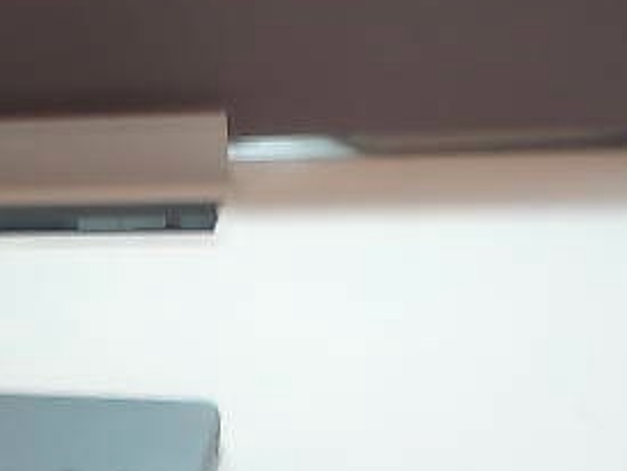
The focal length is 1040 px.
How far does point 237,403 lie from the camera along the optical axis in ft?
1.757

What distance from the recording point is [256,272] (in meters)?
0.665

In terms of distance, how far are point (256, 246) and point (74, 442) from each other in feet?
0.812

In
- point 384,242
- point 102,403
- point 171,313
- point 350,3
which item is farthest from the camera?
point 350,3

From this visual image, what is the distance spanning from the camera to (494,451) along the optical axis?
49.6cm

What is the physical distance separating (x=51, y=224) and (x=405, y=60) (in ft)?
0.948

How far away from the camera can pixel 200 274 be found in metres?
0.665

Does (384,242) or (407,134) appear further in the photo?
(407,134)

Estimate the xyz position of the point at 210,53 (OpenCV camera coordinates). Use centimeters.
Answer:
(-7.9, -13.9, 79.1)

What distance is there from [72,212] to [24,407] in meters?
0.284

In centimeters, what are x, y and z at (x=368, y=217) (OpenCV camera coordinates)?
(3.8, -1.3, 73.6)

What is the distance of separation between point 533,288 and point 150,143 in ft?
1.025

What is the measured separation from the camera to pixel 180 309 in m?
0.625

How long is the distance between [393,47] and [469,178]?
112mm

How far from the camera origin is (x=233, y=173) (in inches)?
32.34

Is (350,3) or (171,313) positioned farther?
(350,3)

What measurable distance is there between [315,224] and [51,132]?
224 millimetres

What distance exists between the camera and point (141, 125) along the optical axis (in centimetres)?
78.6

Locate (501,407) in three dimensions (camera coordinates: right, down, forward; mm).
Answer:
(88, 81, 526)

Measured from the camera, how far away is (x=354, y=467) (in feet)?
1.600

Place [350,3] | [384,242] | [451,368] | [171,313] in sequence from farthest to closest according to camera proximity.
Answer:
[350,3] → [384,242] → [171,313] → [451,368]

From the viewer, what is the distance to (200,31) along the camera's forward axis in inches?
30.79
